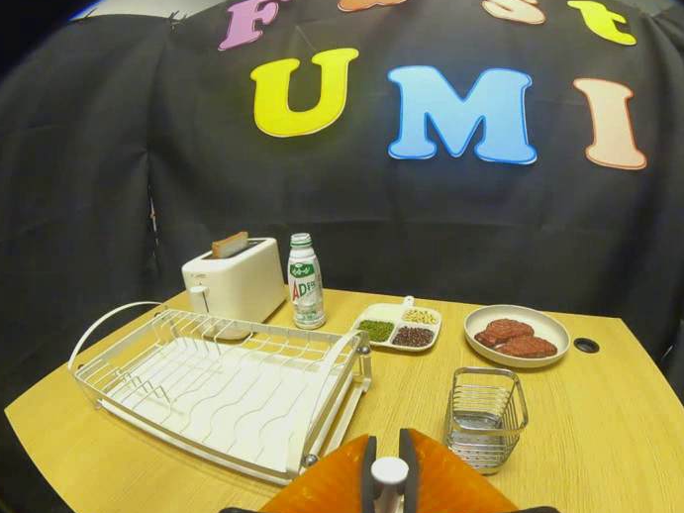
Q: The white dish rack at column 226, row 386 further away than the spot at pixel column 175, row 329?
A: No
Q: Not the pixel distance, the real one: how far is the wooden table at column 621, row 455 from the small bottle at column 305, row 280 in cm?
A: Straight line: 58.3 centimetres.
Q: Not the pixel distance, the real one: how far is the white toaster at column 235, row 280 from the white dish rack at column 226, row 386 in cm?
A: I'd say 21.2 centimetres.
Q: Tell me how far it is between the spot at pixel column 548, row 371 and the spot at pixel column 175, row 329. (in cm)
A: Around 69.0 centimetres.
